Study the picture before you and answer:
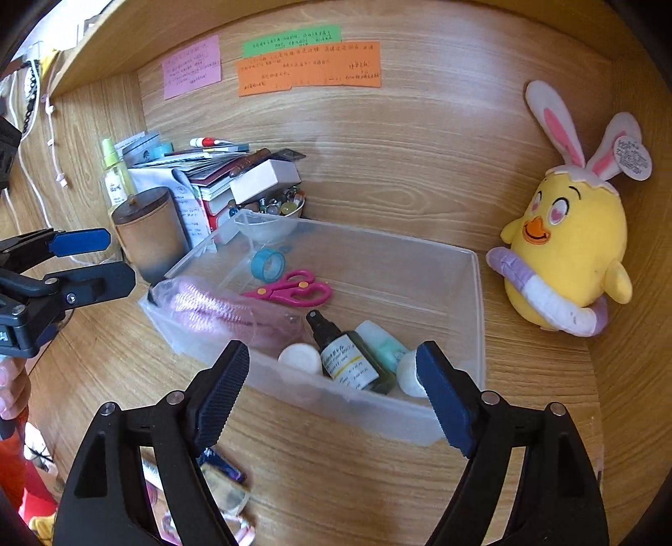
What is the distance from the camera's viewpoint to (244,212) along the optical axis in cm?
28.3

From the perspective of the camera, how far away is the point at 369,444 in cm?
16.3

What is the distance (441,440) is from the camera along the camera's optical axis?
0.522 feet

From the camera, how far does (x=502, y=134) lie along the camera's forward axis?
0.745 ft

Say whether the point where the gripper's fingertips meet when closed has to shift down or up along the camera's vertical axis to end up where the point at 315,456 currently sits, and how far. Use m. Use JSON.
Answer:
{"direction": "down", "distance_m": 0.094}

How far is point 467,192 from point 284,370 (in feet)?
1.009

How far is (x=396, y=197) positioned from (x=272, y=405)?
0.966ft

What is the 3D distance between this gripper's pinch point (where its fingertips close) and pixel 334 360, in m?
0.052

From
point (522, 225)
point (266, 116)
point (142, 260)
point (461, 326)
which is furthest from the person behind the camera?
point (266, 116)

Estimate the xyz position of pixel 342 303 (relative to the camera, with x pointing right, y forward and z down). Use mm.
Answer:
(12, 274, 27)

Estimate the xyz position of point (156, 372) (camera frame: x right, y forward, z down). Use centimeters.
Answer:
(-17.7, 20.7, 9.5)

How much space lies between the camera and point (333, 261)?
11.21 inches

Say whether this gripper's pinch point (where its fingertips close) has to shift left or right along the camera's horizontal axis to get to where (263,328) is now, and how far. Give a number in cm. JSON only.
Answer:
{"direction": "left", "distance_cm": 4.2}

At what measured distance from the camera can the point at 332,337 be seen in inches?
7.68

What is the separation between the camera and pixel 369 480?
0.465 feet

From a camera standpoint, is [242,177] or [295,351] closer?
[295,351]

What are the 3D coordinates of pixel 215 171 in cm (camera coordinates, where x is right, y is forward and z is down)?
(-15.5, 30.3, -14.3)

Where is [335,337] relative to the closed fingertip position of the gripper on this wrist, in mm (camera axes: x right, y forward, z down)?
(2, 65, 8)

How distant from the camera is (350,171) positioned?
336mm

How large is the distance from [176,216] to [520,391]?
17.57 inches

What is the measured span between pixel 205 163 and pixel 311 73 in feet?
0.588

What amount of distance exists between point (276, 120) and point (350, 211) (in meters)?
0.176

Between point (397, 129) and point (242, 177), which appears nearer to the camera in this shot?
point (397, 129)

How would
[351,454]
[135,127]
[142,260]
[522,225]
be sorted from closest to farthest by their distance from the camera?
1. [351,454]
2. [522,225]
3. [142,260]
4. [135,127]

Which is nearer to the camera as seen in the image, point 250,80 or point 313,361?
point 313,361

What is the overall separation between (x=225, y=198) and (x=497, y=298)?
385mm

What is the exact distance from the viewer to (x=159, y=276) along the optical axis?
11.81 inches
